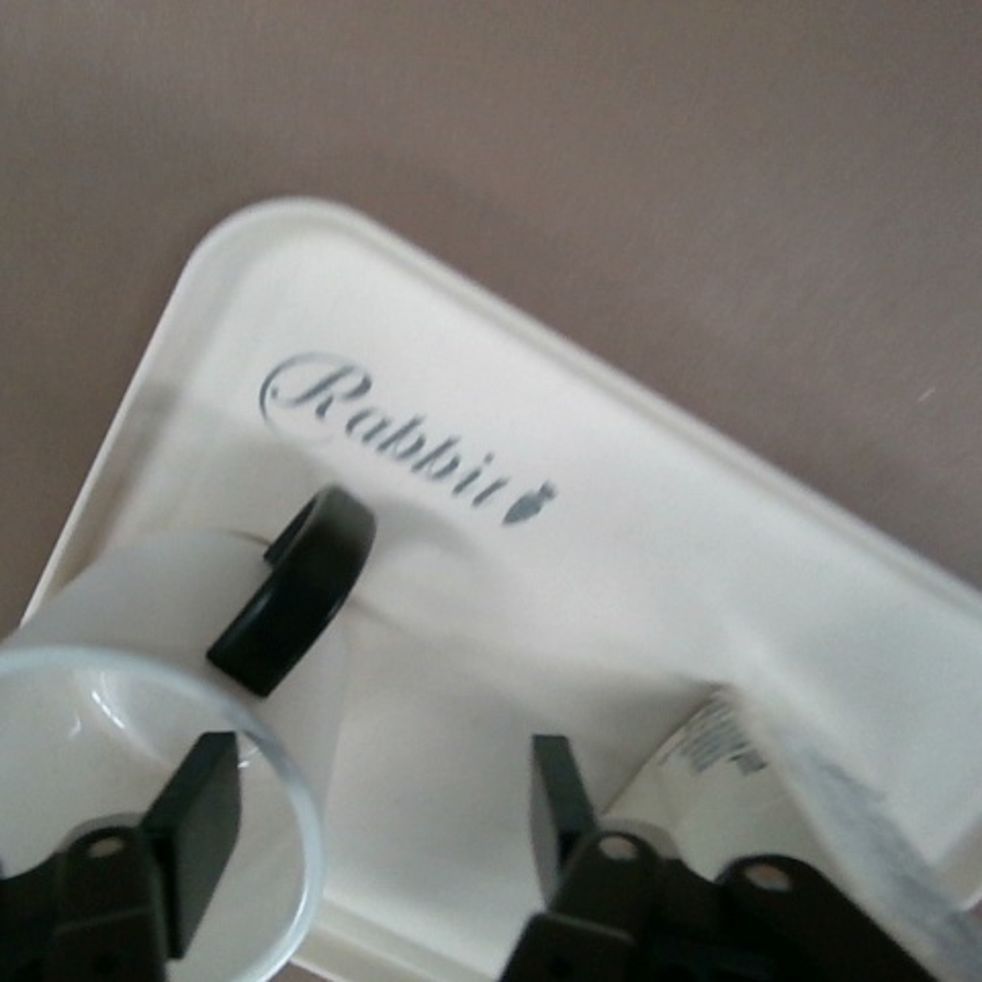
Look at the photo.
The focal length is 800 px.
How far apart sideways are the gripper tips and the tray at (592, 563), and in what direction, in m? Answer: 0.057 meters right
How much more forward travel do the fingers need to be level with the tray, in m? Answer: roughly 0.070 meters
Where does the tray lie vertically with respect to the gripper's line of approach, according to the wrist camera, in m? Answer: 0.038 meters up
